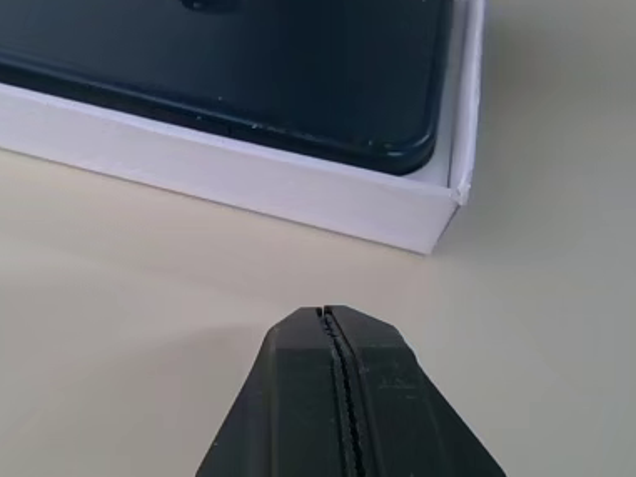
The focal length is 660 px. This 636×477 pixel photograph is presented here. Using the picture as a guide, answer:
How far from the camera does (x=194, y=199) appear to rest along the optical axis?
144 mm

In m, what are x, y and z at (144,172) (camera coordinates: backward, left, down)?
(-0.139, 0.037, -0.014)

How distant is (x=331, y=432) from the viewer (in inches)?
2.52

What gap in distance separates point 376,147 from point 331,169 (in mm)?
11

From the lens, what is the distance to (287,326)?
8.6 centimetres

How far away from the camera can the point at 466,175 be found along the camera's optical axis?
137mm

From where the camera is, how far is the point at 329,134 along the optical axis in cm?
13.6

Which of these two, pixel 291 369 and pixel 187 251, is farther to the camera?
pixel 187 251

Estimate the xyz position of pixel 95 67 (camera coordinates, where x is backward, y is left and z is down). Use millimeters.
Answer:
(-133, 46, -35)

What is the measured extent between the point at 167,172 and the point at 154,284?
25 millimetres

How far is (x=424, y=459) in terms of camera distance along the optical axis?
0.206ft

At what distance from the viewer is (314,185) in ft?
0.444

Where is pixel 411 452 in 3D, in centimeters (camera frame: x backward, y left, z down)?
(-6.3, -0.9, 2.1)

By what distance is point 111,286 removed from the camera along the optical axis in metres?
0.125

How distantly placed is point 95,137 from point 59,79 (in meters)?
0.013

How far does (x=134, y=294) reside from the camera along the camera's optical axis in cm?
12.5

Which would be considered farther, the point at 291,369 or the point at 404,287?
the point at 404,287

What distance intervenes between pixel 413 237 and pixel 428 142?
0.80 inches

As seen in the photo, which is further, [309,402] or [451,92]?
[451,92]

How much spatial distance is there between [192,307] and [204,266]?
0.034 feet

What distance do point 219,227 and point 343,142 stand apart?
32mm
